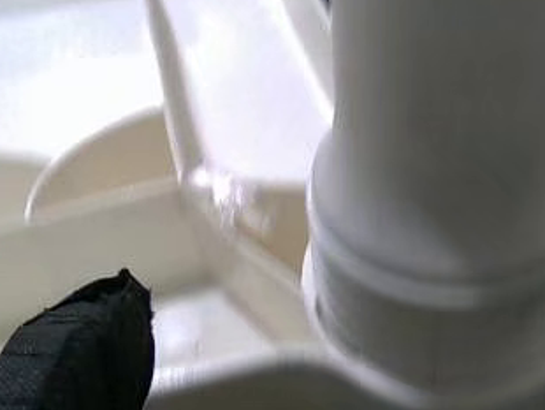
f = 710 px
The camera is separated from the spot at column 132, row 132 by 19.9 cm.
Between the spot at column 364, row 296 and the spot at column 498, row 109, the nearer to the camera turns out to be the spot at column 498, row 109.
The Euclidean distance from the spot at column 308, row 300 to the spot at column 364, row 296 measures 2.7 cm.
